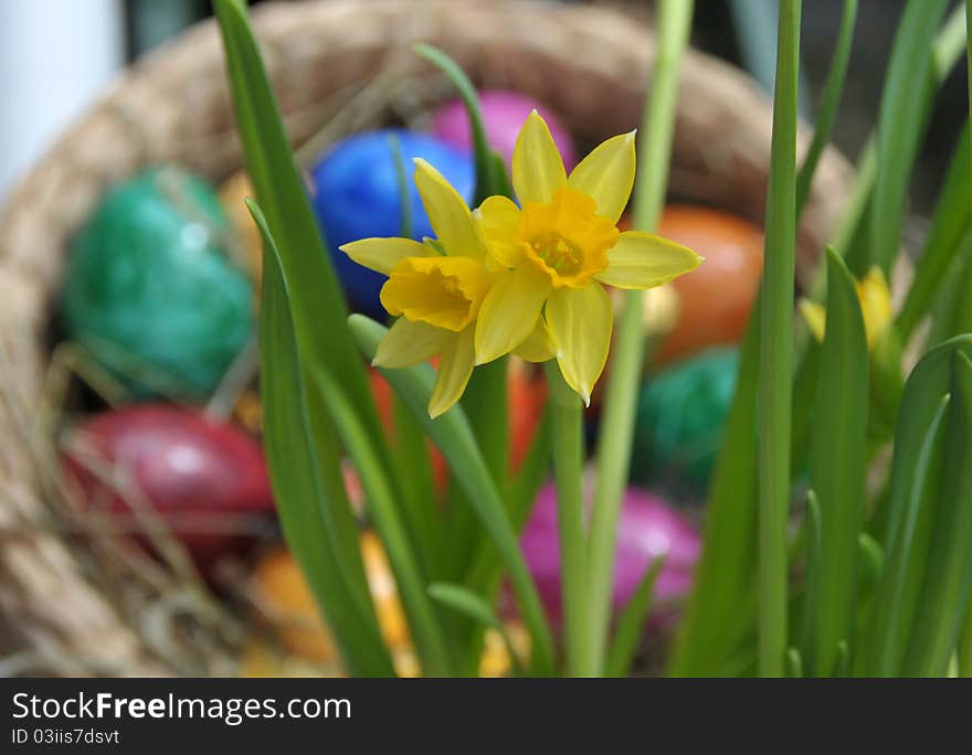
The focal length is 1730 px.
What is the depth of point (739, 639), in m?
0.311
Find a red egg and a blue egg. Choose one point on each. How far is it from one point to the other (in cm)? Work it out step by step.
Red egg: at (175, 475), depth ≈ 44.6 cm
Blue egg: at (378, 200), depth ≈ 47.4 cm
Difference in the image plane ≈ 8.9 cm
Depth difference = 47.4 - 44.6 = 2.8 cm
Total distance = sqrt(difference in the image plane^2 + depth difference^2) = sqrt(8.9^2 + 2.8^2) = 9.3 cm
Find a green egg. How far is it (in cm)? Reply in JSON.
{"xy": [158, 286], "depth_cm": 48.0}
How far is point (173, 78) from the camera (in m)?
0.506
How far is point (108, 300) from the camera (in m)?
0.475
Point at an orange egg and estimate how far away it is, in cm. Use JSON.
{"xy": [518, 412], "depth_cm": 47.4}
